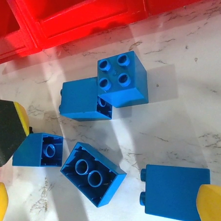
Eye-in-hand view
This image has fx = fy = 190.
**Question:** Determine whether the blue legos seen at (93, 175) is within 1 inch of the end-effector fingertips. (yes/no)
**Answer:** No.

